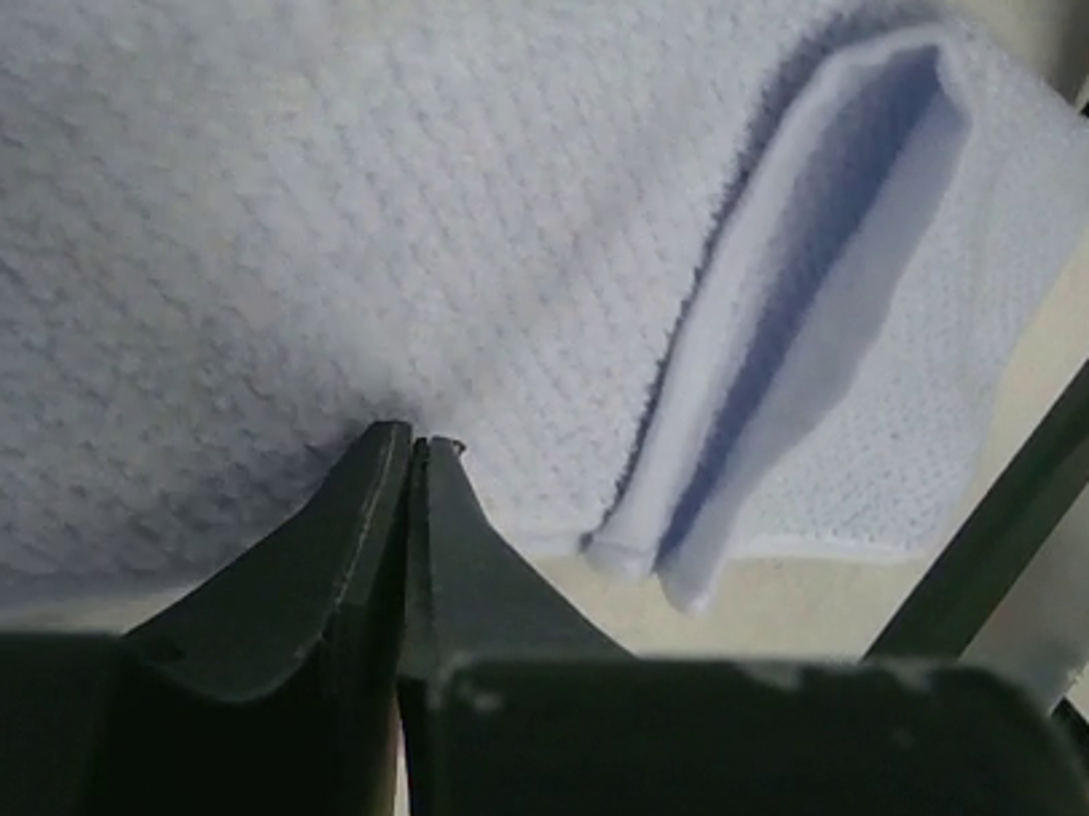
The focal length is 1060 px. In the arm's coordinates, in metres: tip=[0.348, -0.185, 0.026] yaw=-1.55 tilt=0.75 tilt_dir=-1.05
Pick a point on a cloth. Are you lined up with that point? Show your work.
Cloth: pixel (167, 81)
Where the gripper would land if it went straight down: (393, 442)
Error right in the image ≈ -0.027 m
Error up in the image ≈ 0.059 m
Image right, in the arm's axes = (cos(yaw), sin(yaw)) = (cos(-1.55), sin(-1.55)) = (0.021, -1.000)
Image up, in the arm's axes = (-sin(yaw), cos(yaw)) = (1.000, 0.021)
Move = error right × image right + error up × image up = -0.027 × (0.021, -1.000) + 0.059 × (1.000, 0.021) = (0.058, 0.028) m
Goal = tip + move = (0.348, -0.185) + (0.058, 0.028) = (0.406, -0.157) m
Length of the move = √(0.058² + 0.028²) = 0.064 m
Lined up (within 0.02 m)? 0.064 ≥ 0.02, so no
